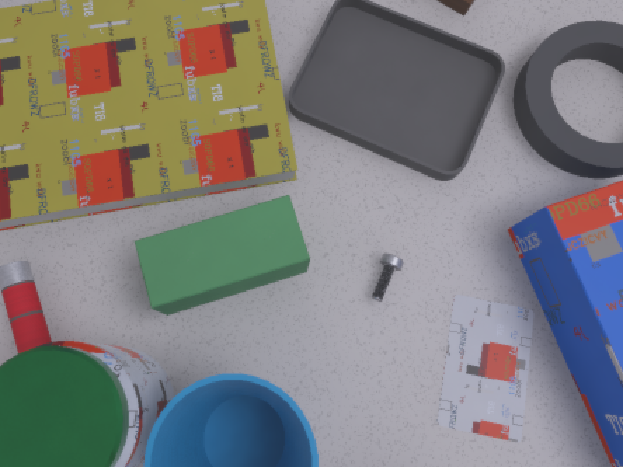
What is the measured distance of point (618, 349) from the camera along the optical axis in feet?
1.156

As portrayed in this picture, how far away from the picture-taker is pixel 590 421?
407 mm

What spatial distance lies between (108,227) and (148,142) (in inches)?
2.61

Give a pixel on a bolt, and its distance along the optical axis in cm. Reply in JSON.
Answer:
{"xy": [386, 274], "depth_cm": 41.1}

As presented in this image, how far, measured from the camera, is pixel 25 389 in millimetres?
274

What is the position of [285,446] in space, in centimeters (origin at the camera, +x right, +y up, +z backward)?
(-1.7, -13.3, -38.6)

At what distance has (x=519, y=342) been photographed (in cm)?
41.5

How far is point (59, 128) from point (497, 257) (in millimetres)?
314

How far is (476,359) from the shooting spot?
16.18 inches

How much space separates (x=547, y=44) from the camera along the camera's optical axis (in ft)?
1.431

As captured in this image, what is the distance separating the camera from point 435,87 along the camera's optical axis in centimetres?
44.8

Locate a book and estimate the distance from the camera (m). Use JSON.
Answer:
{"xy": [111, 103], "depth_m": 0.413}

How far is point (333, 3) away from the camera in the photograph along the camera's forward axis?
463 mm

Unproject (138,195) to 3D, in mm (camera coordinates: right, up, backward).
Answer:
(-117, 26, -400)
